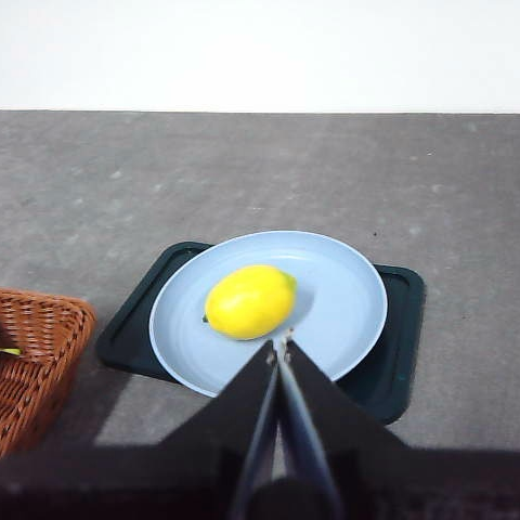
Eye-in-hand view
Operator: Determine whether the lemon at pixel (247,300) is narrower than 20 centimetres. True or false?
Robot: true
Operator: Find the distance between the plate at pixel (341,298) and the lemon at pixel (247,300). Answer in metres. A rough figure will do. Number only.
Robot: 0.09
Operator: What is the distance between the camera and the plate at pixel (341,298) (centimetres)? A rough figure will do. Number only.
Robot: 43
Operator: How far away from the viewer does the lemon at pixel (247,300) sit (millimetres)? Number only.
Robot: 380
